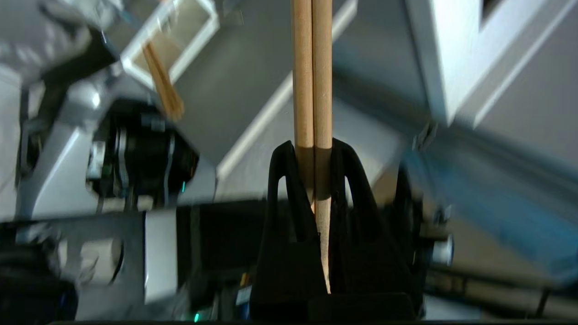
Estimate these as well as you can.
point <519, 158> distance from lens:
0.548 metres
point <157, 308> distance from lens:
0.457 metres
point <50, 263> depth from viewpoint:
0.365 metres
point <179, 120> camera depth:
0.475 metres
point <514, 158>/point <76, 261> farther from lens:
point <514, 158>
viewer distance to point <218, 237>:
0.483 metres
